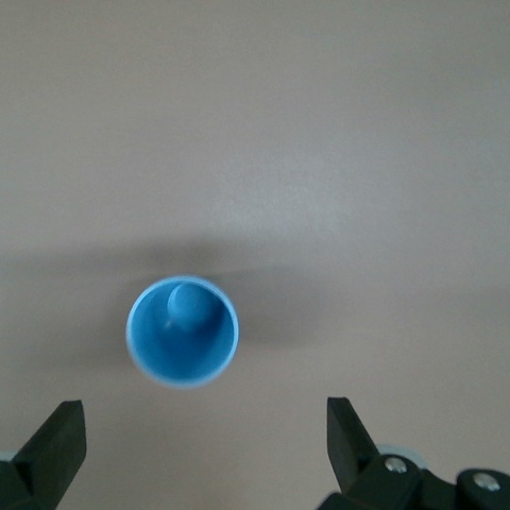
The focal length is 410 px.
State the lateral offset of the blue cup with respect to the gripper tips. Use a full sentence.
Seen from the wrist camera, the blue cup is offset from the fingertips by 1.5 in to the left.
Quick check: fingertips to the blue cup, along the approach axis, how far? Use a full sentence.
Counting only the direction the gripper points, the blue cup is ahead of the jaw tips by 9.8 in.
